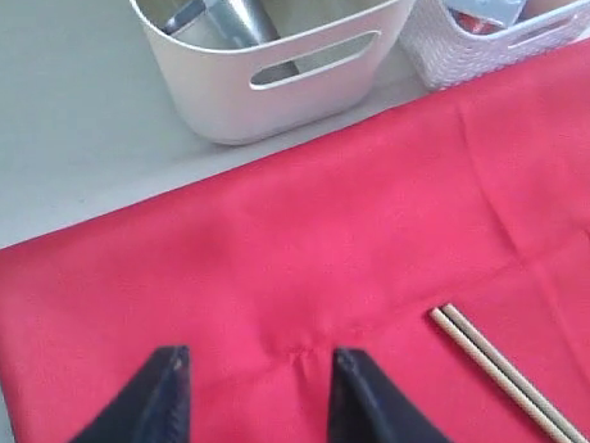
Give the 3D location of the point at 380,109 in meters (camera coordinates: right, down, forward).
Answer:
(0.063, -0.083, 0.474)

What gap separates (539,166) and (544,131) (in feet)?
0.089

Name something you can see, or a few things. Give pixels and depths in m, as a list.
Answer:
- steel cup (237,10): 0.400 m
- cloth (300,267): 0.431 m
- chopsticks (544,421): 0.410 m

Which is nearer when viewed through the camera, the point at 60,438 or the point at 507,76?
the point at 60,438

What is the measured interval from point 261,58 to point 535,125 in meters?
0.236

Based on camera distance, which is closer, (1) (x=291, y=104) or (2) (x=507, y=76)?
(1) (x=291, y=104)

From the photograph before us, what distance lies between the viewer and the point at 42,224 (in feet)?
1.425

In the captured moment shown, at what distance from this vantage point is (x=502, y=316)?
430 mm

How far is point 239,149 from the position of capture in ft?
1.502

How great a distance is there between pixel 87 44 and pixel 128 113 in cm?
6.8

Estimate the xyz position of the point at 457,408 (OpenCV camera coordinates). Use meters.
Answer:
(0.103, 0.119, 0.411)

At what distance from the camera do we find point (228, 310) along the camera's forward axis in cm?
41.9

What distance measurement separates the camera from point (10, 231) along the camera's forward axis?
1.416ft

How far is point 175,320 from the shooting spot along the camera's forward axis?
413 mm

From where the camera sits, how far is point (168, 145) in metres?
0.457

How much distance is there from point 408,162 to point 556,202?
0.347 feet

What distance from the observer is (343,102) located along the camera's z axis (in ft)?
1.461
